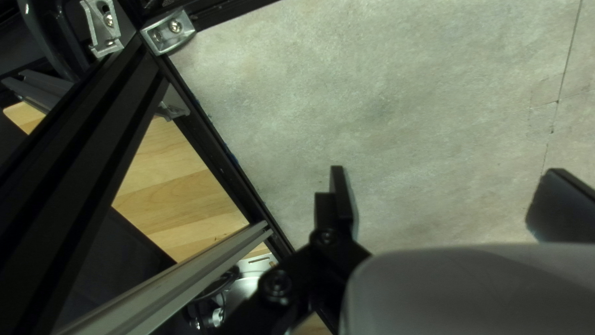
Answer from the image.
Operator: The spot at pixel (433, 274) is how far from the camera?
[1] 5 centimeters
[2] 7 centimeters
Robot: [2] 7 centimeters
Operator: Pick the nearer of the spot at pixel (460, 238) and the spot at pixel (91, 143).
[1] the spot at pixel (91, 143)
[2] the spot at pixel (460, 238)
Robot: [1] the spot at pixel (91, 143)
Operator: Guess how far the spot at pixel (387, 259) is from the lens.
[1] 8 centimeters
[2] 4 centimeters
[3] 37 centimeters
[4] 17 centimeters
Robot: [1] 8 centimeters
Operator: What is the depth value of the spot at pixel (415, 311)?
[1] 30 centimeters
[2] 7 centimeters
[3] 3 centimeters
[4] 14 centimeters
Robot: [2] 7 centimeters
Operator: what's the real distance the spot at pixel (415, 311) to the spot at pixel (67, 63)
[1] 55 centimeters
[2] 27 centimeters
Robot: [2] 27 centimeters
